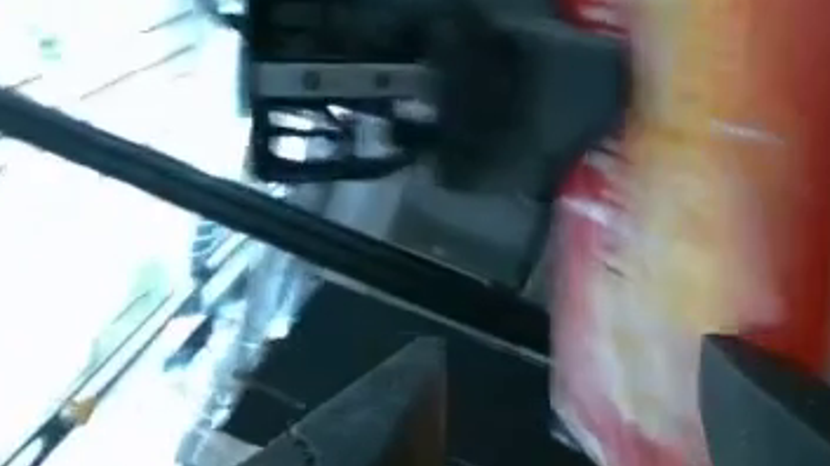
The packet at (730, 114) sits 2 inches from the gripper's fingertips.
